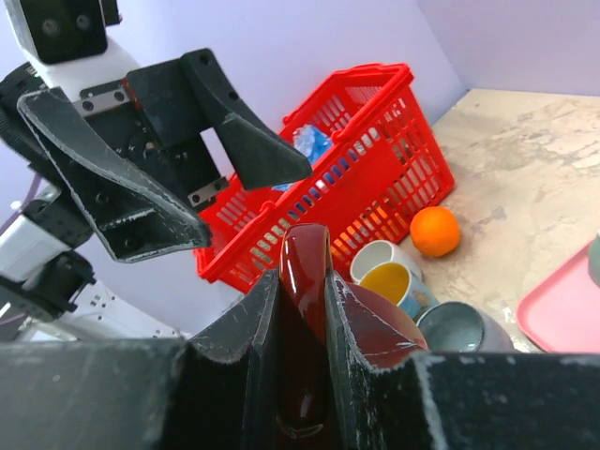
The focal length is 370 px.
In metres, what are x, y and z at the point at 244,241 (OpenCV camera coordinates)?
(-0.094, 0.016, 0.547)

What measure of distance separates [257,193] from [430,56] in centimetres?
50.4

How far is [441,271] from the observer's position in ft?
1.85

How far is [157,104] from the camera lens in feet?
0.78

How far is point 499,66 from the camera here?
72.1cm

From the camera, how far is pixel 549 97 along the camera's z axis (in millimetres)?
649

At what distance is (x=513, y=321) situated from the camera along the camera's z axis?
0.44 metres

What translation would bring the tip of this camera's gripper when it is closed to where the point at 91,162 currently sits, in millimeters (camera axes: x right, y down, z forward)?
(-107, -52, 33)

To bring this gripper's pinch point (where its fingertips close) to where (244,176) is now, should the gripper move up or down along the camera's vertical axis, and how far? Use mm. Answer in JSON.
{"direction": "up", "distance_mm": 55}

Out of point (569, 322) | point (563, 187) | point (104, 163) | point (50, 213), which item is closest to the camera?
point (104, 163)

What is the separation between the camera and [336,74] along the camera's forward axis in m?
0.77

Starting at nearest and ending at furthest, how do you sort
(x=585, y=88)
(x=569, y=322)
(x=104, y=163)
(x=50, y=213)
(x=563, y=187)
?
(x=104, y=163)
(x=50, y=213)
(x=569, y=322)
(x=563, y=187)
(x=585, y=88)

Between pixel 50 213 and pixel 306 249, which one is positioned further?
pixel 50 213

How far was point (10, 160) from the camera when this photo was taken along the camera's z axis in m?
0.71

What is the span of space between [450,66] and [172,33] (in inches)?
24.12

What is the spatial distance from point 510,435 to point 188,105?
262mm

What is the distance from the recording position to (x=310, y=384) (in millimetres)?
101

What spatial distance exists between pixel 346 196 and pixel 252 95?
348mm

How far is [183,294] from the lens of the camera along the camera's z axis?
0.92 meters

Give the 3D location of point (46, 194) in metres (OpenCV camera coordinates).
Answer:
(-0.225, -0.031, 0.314)

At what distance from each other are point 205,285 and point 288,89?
0.51 m

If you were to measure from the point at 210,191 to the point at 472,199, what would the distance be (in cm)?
49.4

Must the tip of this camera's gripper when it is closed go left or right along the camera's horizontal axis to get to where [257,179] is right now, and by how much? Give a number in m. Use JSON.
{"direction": "left", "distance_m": 0.032}

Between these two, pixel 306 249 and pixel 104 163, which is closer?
pixel 306 249

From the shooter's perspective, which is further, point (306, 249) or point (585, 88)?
point (585, 88)

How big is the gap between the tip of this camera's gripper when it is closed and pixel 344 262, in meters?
0.49

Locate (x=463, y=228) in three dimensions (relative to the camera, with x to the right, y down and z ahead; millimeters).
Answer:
(251, -4, 591)
